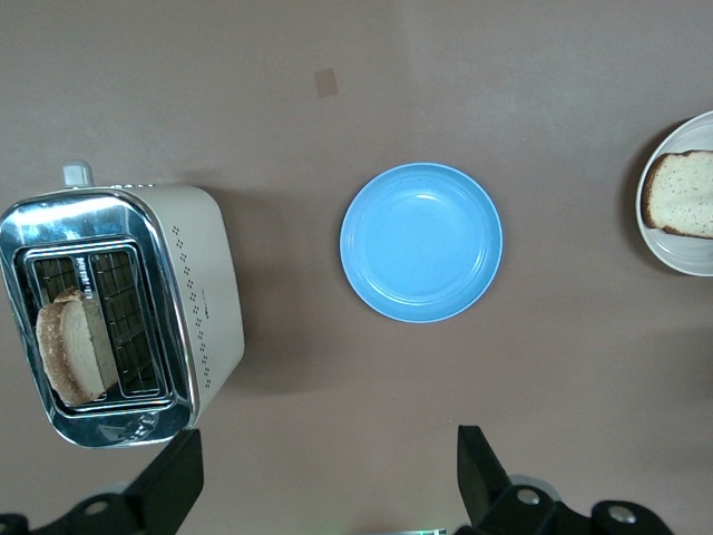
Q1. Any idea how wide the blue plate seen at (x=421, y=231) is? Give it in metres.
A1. ~0.199 m

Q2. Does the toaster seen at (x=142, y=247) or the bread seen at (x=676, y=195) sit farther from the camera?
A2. the bread

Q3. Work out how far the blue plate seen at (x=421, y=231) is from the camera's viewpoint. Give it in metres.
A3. ~0.540 m

